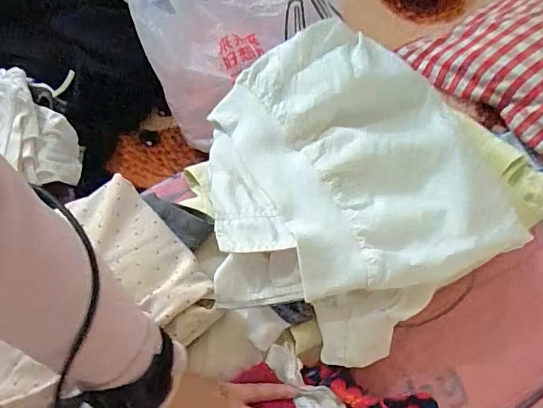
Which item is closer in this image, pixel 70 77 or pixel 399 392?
pixel 399 392

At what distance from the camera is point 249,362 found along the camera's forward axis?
47.2cm

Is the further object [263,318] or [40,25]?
[40,25]

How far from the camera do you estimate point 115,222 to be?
1.579 feet

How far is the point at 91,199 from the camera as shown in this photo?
0.491 m

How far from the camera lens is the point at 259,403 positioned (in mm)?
443

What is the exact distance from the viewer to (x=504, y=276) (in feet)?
1.638

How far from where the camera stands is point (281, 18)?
0.608m

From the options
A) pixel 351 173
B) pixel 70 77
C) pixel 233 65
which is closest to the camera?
pixel 351 173

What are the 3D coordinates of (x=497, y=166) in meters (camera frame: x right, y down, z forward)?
(0.242, -0.040, 0.519)

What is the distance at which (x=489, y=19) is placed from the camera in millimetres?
734

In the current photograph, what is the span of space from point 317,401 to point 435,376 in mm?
120

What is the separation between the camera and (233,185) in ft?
1.579

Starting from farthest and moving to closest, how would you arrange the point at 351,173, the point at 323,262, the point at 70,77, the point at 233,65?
the point at 70,77 > the point at 233,65 > the point at 351,173 > the point at 323,262

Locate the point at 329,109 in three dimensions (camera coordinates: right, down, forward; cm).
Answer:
(5.8, -9.5, 48.5)

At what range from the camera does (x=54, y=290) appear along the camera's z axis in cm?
30.6

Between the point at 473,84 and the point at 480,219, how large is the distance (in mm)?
330

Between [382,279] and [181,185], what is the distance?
292mm

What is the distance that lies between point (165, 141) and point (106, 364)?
1.386 ft

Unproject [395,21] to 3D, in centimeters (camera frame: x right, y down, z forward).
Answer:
(20.3, -29.8, 79.4)

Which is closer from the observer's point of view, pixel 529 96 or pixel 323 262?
pixel 323 262

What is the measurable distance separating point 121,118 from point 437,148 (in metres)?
0.490

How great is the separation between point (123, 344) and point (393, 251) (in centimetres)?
23.6
